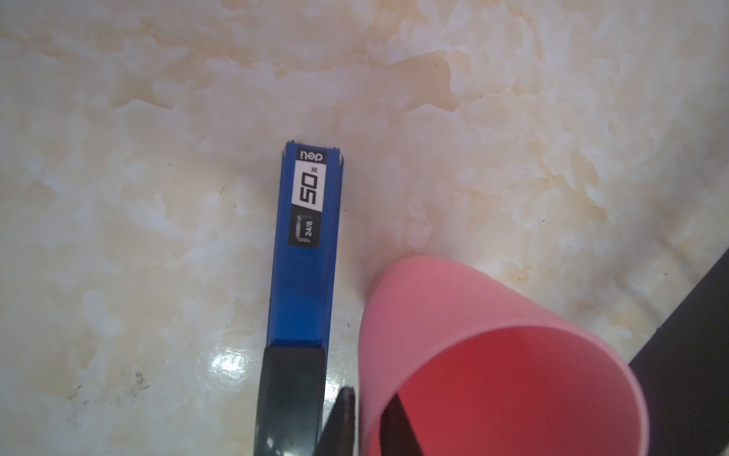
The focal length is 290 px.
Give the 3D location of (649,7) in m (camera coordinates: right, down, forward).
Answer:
(0.171, -0.122, 0.177)

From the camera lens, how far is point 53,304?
0.491ft

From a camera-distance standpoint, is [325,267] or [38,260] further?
[38,260]

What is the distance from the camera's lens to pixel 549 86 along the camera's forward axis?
6.85 inches

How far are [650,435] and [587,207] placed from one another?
0.119m

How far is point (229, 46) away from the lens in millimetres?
148

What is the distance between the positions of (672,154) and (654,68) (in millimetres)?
53

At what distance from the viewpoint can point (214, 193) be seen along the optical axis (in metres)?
0.154

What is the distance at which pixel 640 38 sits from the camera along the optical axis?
0.179m

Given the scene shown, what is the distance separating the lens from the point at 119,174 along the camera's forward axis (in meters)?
0.147

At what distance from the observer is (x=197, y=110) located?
0.149 metres

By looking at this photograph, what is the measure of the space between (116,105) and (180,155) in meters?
0.035

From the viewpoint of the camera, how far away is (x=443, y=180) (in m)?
0.171

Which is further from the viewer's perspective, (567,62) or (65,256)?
(567,62)

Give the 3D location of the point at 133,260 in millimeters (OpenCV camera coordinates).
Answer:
(-122, 17, 153)

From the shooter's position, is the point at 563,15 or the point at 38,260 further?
the point at 563,15

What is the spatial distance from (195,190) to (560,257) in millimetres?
223

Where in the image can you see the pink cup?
(478, 338)
